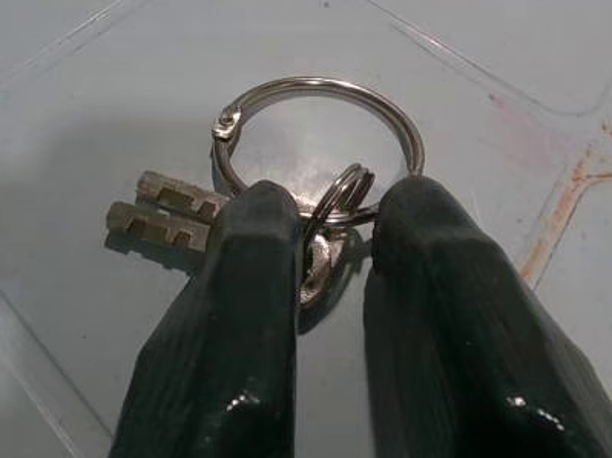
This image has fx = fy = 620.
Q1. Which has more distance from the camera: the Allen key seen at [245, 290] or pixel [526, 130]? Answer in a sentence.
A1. I can't tell, because I don't see any Allen key.

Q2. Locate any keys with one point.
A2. [169, 213]

